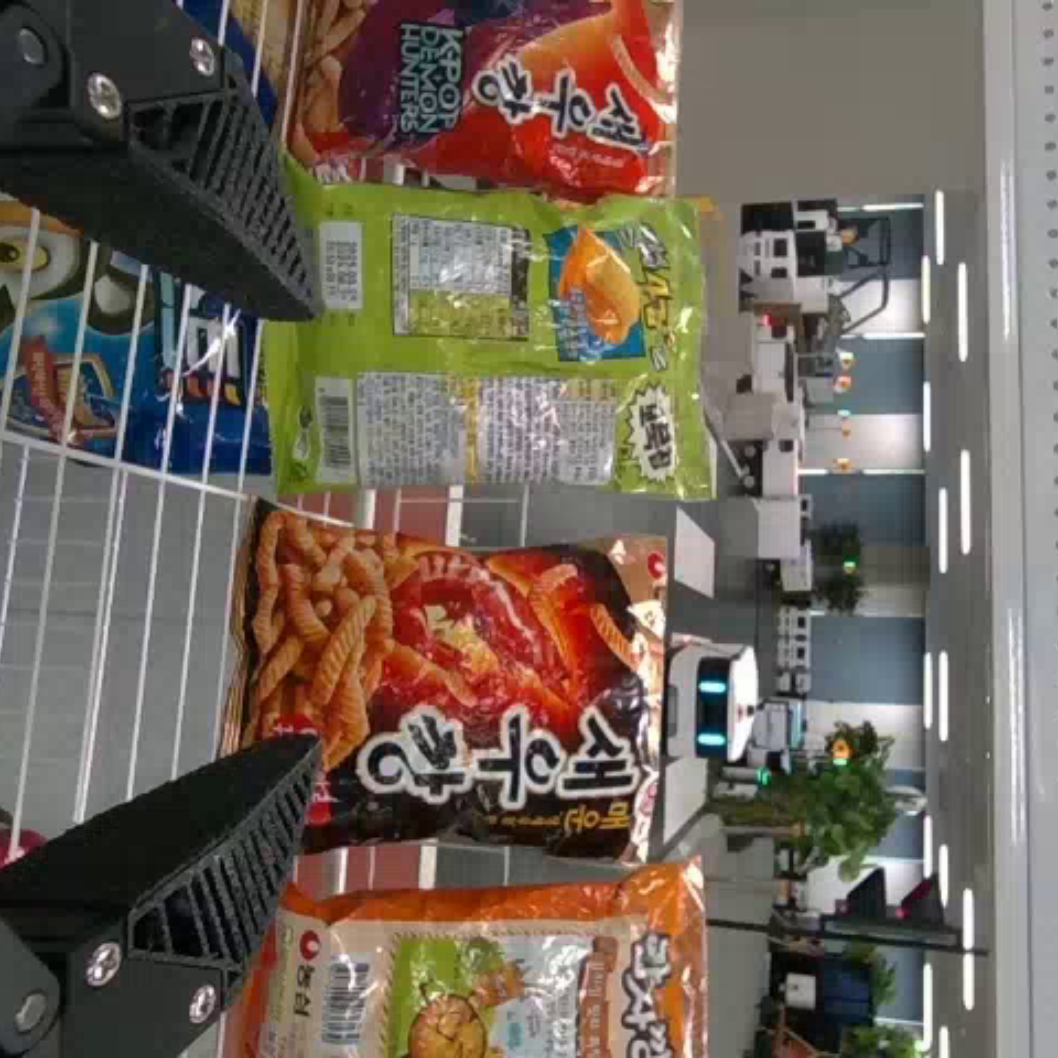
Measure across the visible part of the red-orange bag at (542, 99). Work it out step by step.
Actual size ≈ 19.1 cm
Edges: (300, 99), (675, 99)
Size in the image = 675 - 300 = 375 px
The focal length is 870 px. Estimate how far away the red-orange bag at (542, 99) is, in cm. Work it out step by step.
Depth = focal length × actual size / size in the image = 870 × 19.1 / 375 = 44.3 cm
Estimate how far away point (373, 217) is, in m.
0.40
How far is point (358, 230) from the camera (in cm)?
40.3
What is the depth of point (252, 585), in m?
0.40
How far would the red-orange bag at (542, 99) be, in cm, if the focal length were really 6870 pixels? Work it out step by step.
Depth = focal length × actual size / size in the image = 6870 × 19.1 / 375 = 349.9 cm
